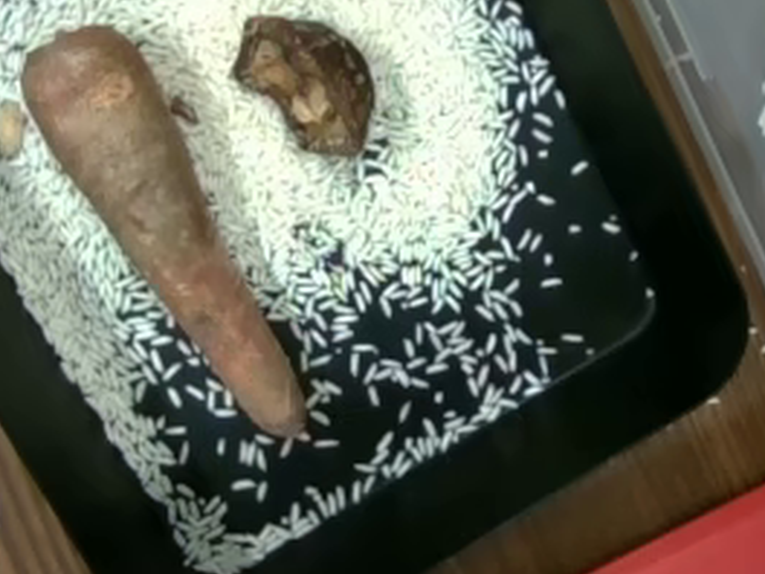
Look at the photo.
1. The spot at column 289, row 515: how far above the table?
0.0 cm
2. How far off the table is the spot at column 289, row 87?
2.0 cm
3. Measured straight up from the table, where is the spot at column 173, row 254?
2.7 cm
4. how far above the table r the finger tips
18.7 cm
